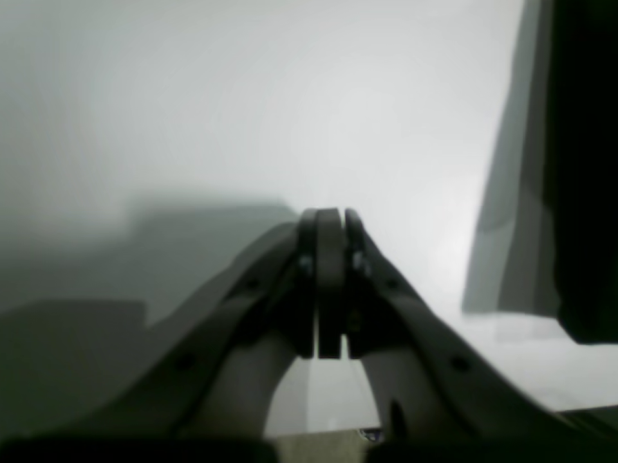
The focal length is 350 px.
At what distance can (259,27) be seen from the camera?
0.387 ft

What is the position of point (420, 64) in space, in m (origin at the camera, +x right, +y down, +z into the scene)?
(0.040, -0.060, 0.125)

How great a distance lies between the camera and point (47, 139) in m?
0.11

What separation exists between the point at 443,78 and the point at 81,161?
12.6 centimetres

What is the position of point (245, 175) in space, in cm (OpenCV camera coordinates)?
(-2.1, -1.9, 12.0)

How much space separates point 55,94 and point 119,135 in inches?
0.87

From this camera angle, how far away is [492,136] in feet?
0.42

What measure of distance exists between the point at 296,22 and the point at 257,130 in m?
0.04

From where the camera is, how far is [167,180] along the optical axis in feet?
0.38

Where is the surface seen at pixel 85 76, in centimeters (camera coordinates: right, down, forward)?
(-7.0, -4.9, 11.3)

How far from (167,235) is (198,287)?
20 mm

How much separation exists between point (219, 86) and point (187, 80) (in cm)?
1.0

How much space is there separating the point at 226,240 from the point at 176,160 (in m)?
0.03

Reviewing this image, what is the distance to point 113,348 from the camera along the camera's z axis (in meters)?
0.12

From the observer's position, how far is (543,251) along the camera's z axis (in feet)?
0.44

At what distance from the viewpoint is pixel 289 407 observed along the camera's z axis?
12.6 centimetres

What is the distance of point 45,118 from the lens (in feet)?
0.37

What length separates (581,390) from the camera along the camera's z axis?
0.14 m
